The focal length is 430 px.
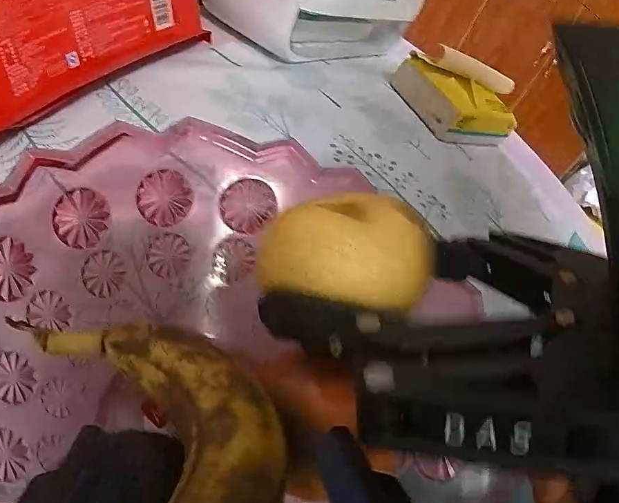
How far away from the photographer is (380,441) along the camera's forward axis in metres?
0.09

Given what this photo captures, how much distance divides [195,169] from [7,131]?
0.567ft

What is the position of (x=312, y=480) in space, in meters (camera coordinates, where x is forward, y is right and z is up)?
(0.138, 0.004, -0.082)

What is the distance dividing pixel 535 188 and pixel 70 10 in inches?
20.93

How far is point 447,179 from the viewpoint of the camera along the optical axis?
404 millimetres

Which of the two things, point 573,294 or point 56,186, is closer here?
point 573,294

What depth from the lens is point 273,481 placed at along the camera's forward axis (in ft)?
0.38

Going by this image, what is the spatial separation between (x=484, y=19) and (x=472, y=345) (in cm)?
196.2

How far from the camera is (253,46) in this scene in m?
0.43

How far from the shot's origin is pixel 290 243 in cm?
15.1

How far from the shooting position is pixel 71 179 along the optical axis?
0.568ft

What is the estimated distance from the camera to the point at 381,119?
42.3 centimetres

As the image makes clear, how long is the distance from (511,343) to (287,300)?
75 millimetres

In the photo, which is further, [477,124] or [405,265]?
[477,124]

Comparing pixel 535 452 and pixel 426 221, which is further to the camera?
pixel 426 221

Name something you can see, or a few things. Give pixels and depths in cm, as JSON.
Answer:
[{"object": "yellow box", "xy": [461, 101], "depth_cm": 42.6}, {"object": "spotted brown banana", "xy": [213, 475], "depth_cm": 11.1}, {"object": "pear", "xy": [344, 260], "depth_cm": 14.3}]

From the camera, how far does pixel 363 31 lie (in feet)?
1.49

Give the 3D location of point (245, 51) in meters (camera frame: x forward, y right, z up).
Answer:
(0.419, -0.056, 0.217)
